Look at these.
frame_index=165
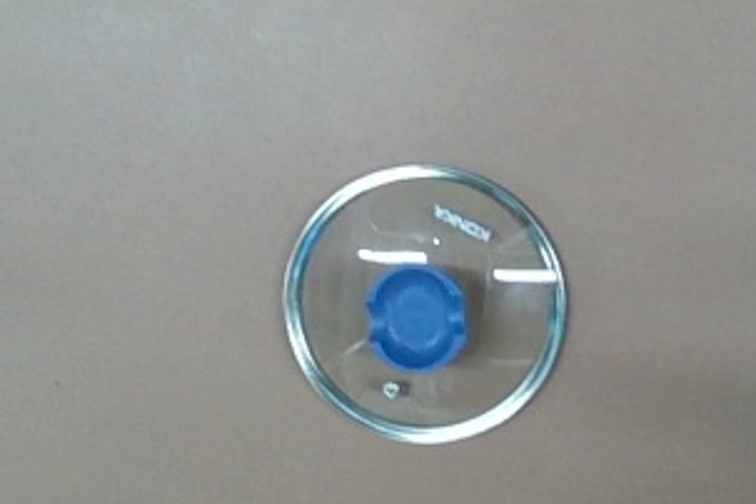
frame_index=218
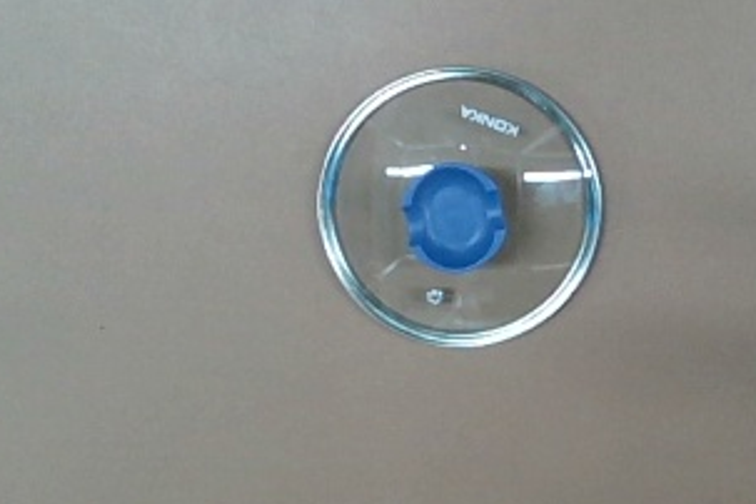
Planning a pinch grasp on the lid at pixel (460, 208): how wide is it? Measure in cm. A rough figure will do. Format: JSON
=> {"result_cm": 17}
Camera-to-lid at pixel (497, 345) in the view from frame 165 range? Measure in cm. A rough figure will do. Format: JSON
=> {"result_cm": 60}
